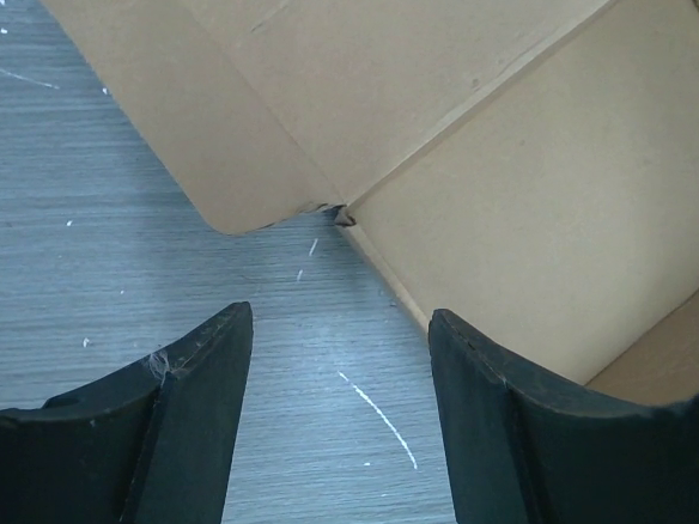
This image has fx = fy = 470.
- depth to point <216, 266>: 26 cm.
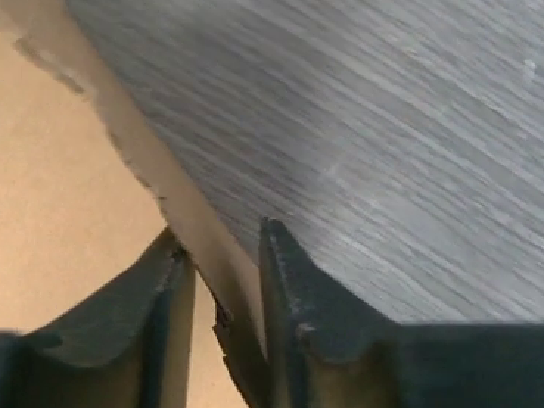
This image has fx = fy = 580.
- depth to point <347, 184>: 17 cm.
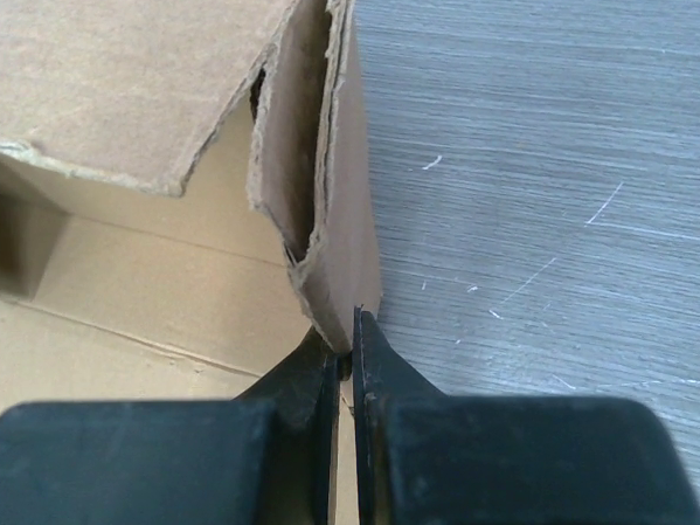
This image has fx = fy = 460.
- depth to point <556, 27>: 25 cm.
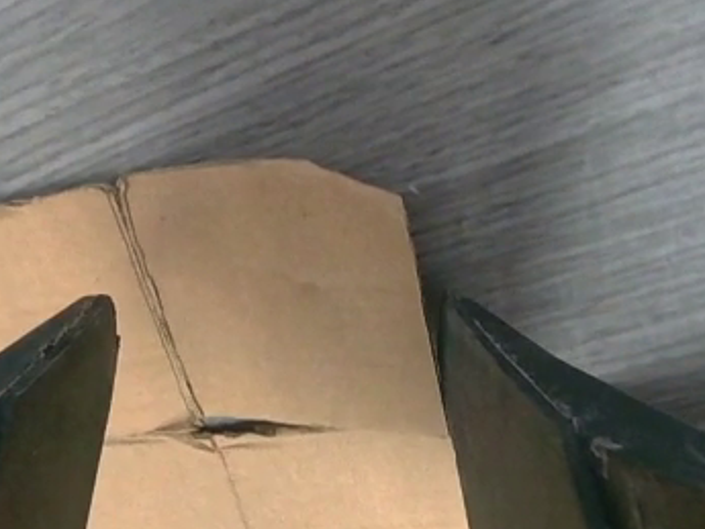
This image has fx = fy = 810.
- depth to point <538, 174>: 14 cm.
